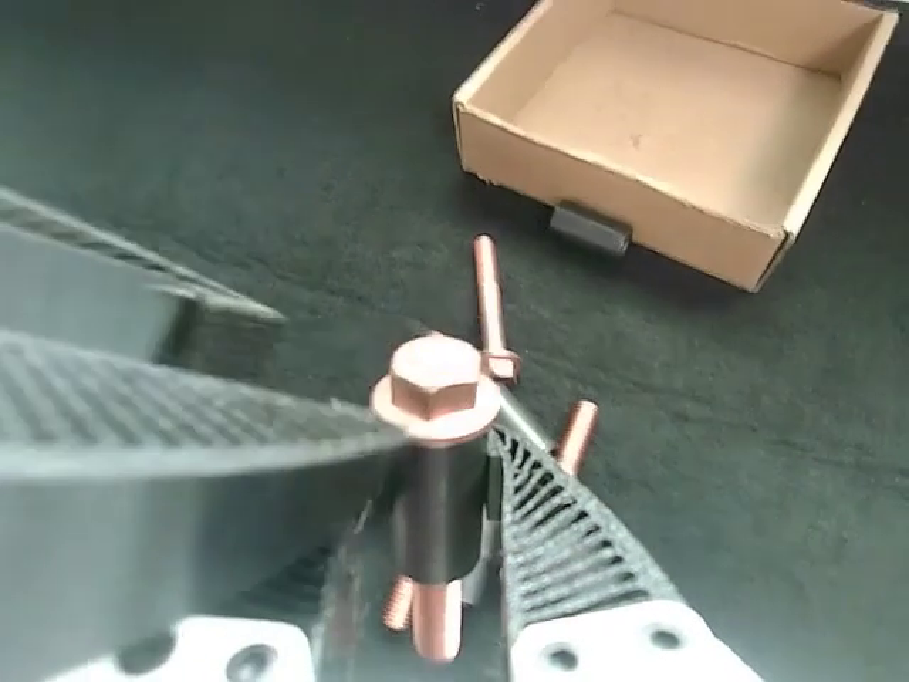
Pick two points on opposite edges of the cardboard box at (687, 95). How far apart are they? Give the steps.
Physical size: about 15.6 cm
Opposite edges: (519, 25), (833, 157)
Size in the image = sqrt((833 - 519)^2 + (157 - 25)^2) = 341 px
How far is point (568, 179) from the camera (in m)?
0.291
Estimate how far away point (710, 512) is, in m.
0.237
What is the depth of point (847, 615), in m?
0.215
